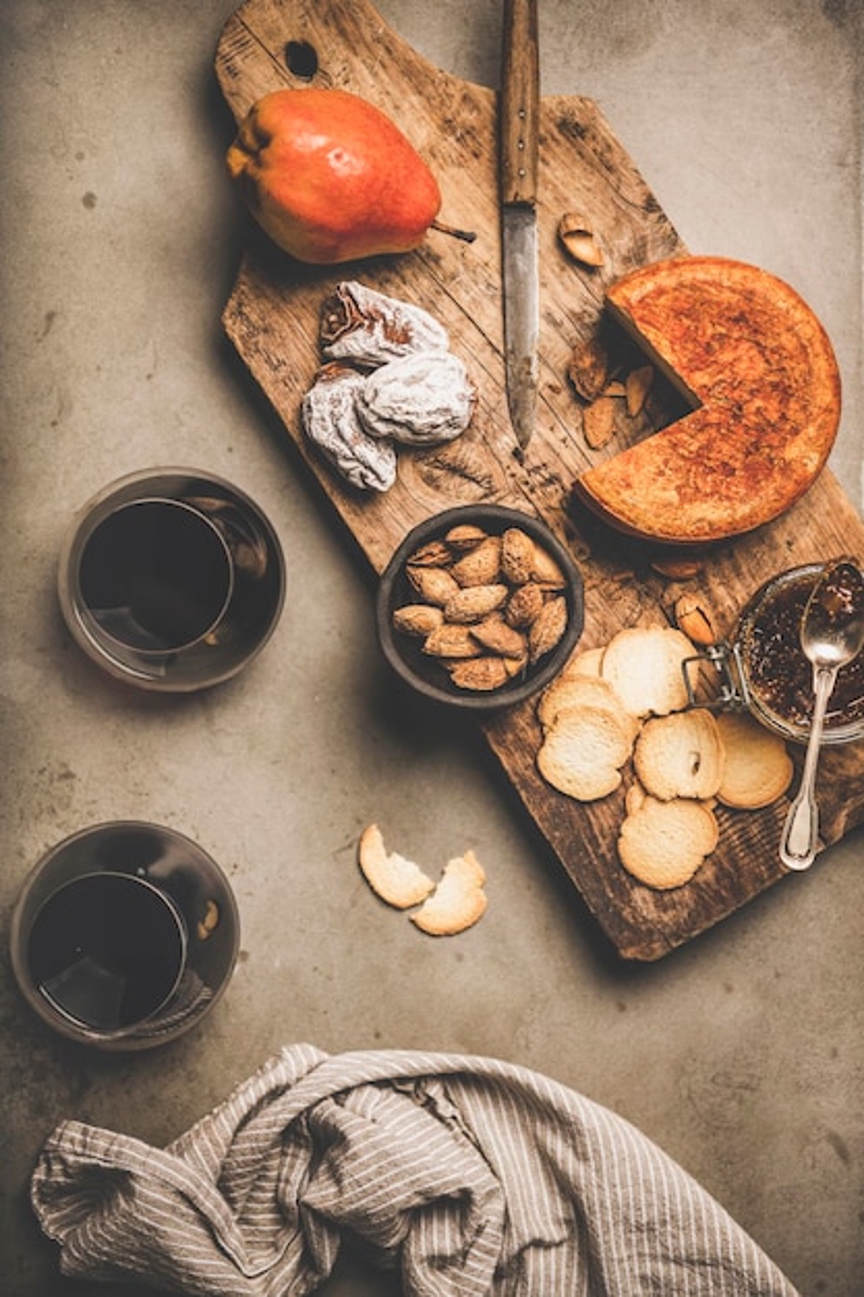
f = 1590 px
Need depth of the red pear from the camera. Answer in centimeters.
Approximately 67.9 cm.
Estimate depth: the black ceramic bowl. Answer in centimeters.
Approximately 70.1 cm.
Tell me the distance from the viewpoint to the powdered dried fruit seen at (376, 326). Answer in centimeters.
Approximately 70.8 cm.
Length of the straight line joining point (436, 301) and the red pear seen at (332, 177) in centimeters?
Approximately 7.8 cm.
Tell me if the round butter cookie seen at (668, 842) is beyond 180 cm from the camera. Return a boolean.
False
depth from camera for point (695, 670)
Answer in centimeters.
Approximately 72.1 cm.
